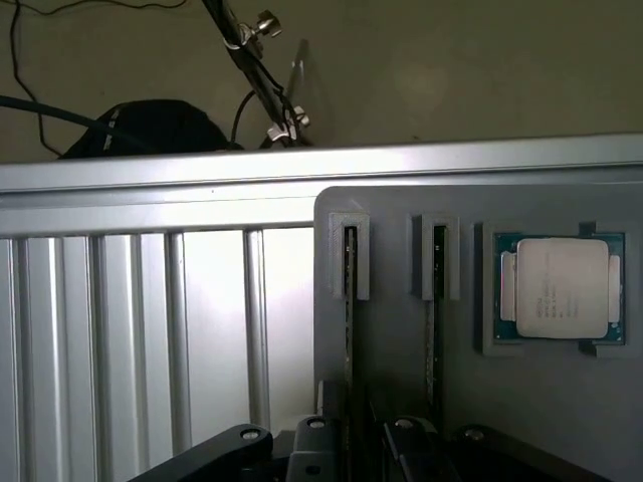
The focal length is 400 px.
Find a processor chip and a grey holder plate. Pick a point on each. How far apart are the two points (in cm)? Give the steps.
Processor chip: at (556, 289), depth ≈ 16.4 cm
Grey holder plate: at (403, 332), depth ≈ 17.8 cm
Gap in the image plane ≈ 6.5 cm
Depth gap = 17.8 − 16.4 = 1.4 cm
Total distance = √(gap in the image plane² + depth gap²) = √(6.5² + 1.4²) = 6.6 cm
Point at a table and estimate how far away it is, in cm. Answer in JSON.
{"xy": [130, 332], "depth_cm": 19.4}
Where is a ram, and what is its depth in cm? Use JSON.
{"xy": [349, 302], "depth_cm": 16.3}
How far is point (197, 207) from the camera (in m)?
0.193
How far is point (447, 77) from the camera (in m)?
1.043
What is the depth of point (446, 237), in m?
0.161
